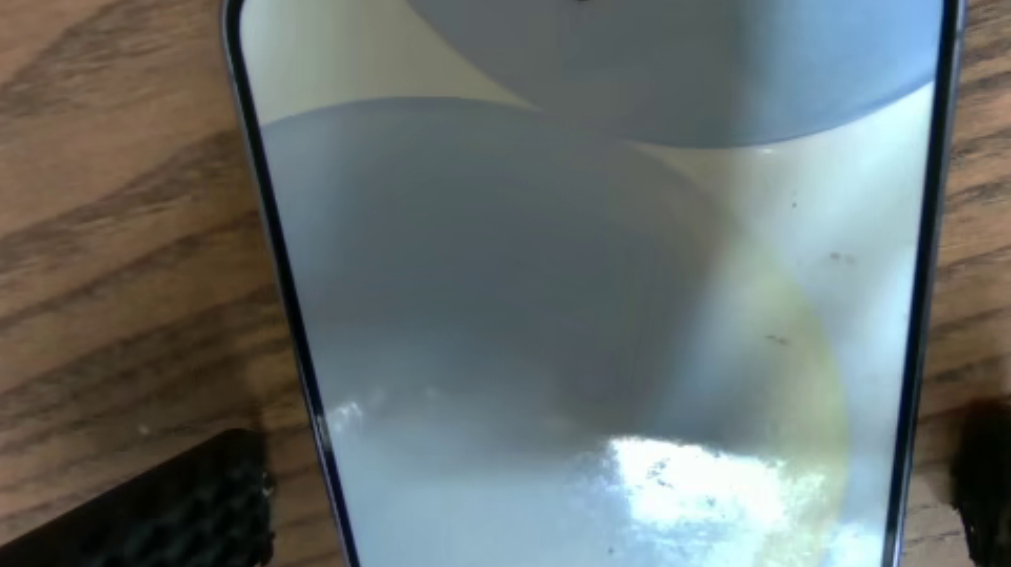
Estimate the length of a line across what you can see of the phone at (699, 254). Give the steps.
Physical size: about 7.5 cm
Endpoints: (276, 263), (934, 250)
Size in the image = sqrt((934 - 276)^2 + (263 - 250)^2) = 658 px
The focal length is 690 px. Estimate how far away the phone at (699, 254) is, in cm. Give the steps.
Distance = focal length * physical size / size in the image = 690 * 7.5 / 658 = 7.9 cm
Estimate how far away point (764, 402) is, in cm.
8.4
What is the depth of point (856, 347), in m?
0.081
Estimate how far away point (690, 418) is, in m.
0.085
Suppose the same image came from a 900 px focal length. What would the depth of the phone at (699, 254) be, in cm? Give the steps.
Distance = focal length * physical size / size in the image = 900 * 7.5 / 658 = 10.3 cm
